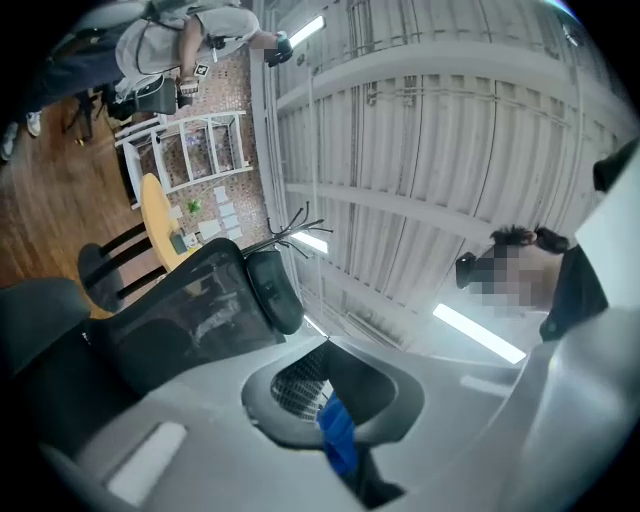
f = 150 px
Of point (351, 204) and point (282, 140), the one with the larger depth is point (282, 140).
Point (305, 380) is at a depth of 0.08 metres.
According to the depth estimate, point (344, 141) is 1.80 metres from the camera.
